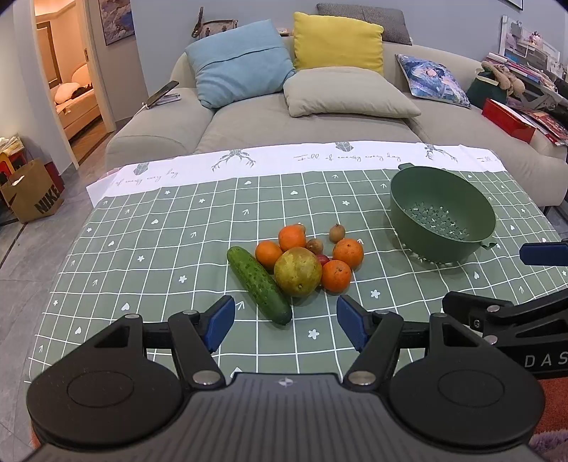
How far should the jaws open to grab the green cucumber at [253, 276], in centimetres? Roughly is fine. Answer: 4 centimetres
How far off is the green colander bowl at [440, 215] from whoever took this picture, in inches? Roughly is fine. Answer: 18 inches
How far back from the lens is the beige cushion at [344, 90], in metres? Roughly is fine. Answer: 0.77 metres
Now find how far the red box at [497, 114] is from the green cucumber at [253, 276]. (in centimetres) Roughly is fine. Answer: 127 centimetres
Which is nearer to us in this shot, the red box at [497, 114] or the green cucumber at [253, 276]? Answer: the green cucumber
